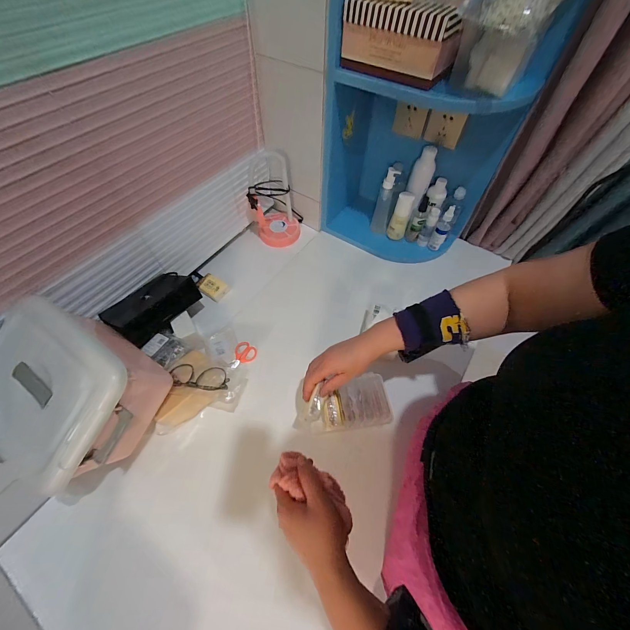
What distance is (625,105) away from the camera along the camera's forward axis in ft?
1.54

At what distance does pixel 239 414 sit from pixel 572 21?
87.8cm

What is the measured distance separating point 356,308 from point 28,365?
0.67m

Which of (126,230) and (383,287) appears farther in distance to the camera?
(383,287)

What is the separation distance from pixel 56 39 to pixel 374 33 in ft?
1.58

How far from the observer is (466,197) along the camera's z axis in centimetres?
74.6

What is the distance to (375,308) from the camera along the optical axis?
2.217 ft

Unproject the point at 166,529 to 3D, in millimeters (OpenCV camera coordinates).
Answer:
(-269, 389, 509)

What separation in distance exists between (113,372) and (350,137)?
72.3 centimetres

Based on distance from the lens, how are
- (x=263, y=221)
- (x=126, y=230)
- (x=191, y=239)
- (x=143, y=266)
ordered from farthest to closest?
(x=263, y=221) → (x=191, y=239) → (x=143, y=266) → (x=126, y=230)

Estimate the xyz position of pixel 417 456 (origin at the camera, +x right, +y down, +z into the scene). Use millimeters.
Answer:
(159, 219, 435)

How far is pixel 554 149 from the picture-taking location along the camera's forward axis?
0.58m

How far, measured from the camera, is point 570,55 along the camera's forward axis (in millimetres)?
460

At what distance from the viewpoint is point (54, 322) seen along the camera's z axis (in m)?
0.44

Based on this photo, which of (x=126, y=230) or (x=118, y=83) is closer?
(x=118, y=83)

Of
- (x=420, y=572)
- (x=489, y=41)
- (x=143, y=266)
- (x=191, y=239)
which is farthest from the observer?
(x=191, y=239)

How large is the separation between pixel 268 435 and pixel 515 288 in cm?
51.8

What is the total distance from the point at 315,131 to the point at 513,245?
0.62 m

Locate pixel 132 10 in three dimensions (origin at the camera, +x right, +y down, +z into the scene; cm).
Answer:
(-28.1, -47.0, 43.2)

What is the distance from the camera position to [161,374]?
20.39 inches

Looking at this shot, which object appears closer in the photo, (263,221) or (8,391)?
(8,391)

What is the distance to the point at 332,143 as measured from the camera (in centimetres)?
72.1

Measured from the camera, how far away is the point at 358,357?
44.7cm
